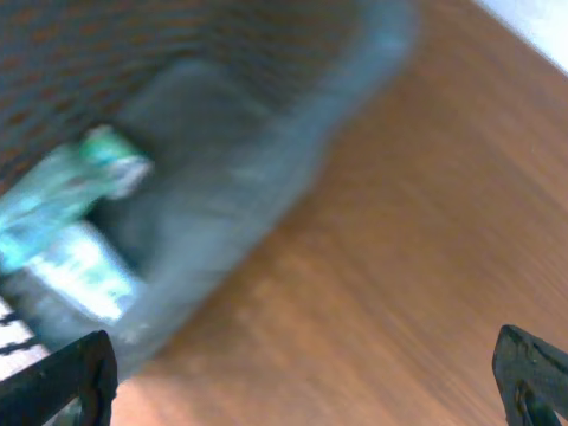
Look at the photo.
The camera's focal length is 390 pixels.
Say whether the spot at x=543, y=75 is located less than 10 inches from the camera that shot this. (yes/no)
no
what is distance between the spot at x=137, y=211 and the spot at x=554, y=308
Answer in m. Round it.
0.40 metres
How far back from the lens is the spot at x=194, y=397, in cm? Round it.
35 centimetres
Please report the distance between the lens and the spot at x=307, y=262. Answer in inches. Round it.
15 inches
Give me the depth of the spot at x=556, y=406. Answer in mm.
69 millimetres
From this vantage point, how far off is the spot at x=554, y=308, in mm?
346 millimetres
